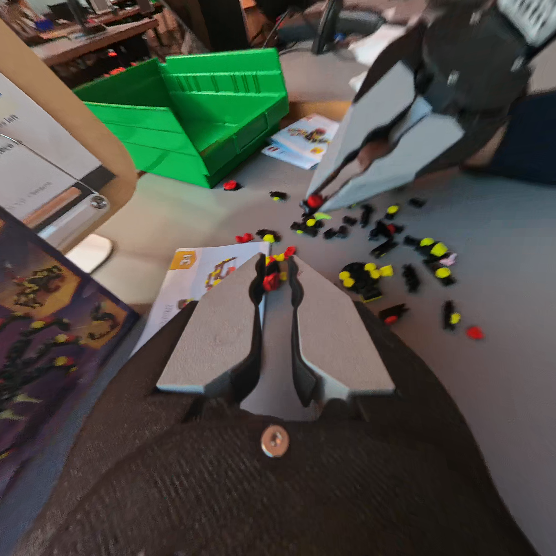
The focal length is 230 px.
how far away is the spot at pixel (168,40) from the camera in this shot 4461mm.
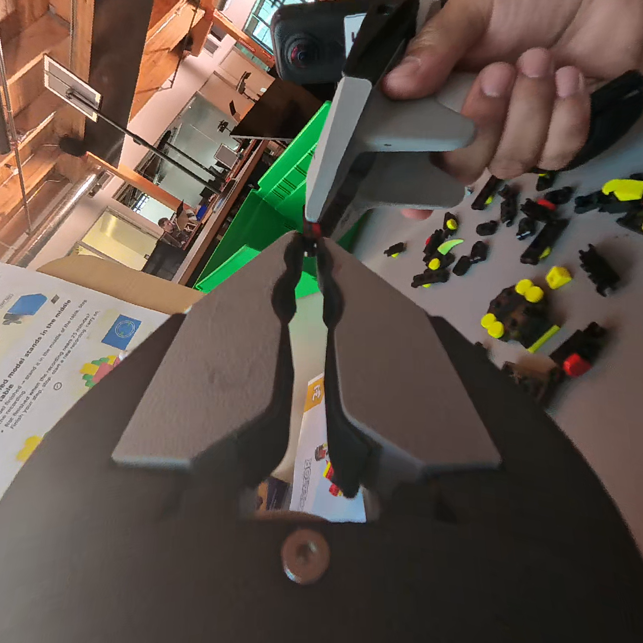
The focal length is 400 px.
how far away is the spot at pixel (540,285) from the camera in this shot 200mm.
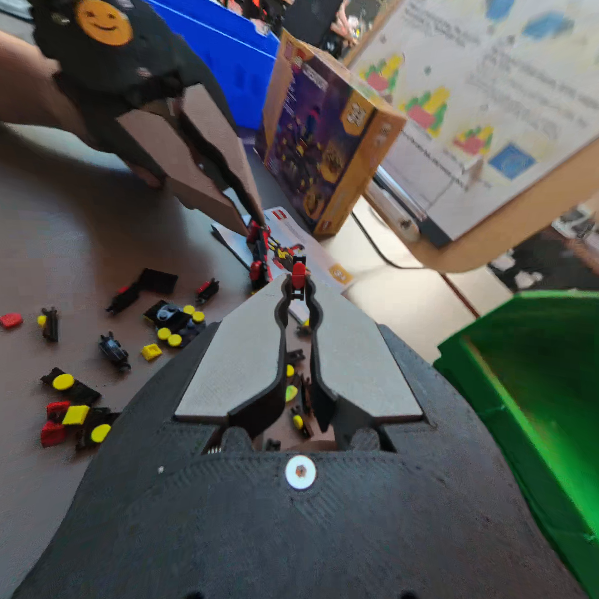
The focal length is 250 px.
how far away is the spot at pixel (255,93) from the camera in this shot 386mm.
